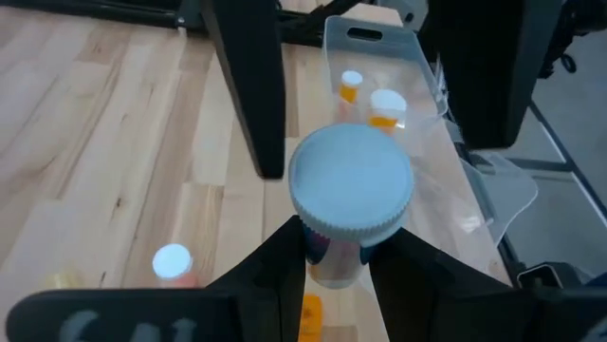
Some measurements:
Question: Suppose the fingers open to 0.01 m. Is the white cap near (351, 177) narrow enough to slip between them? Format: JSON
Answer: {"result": false}

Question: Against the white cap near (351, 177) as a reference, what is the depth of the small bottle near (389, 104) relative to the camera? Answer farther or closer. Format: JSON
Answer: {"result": "farther"}

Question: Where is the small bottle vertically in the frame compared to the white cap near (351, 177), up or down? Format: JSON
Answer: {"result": "up"}

